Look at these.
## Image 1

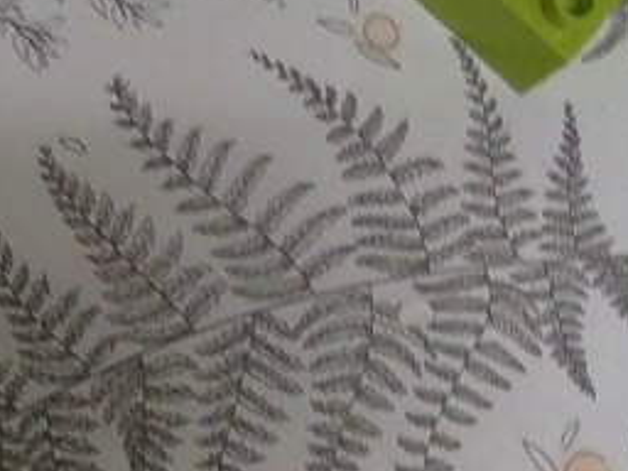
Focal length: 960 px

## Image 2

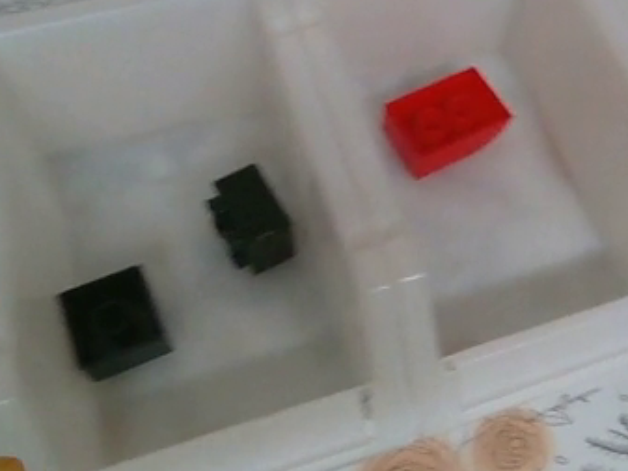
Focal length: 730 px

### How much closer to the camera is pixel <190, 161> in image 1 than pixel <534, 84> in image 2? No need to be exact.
14 cm

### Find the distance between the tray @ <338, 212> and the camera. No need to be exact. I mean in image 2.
23 cm

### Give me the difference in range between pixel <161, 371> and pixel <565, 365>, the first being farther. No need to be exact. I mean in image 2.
4 cm

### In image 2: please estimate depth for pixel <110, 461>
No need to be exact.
28 cm

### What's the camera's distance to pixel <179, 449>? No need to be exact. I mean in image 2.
23 cm

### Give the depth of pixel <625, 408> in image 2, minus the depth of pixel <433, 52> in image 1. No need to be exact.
7 cm

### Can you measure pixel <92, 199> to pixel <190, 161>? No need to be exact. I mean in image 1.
2 cm

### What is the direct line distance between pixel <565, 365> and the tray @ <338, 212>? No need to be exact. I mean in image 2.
10 cm

